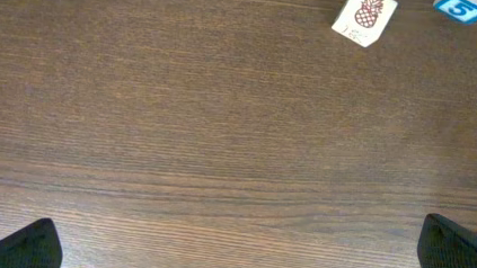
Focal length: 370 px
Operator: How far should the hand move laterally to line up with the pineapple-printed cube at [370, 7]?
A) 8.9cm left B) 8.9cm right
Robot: B)
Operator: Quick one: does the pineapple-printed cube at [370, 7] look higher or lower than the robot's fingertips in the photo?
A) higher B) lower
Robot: A)
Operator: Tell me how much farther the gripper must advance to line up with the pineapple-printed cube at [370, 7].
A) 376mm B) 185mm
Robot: B)
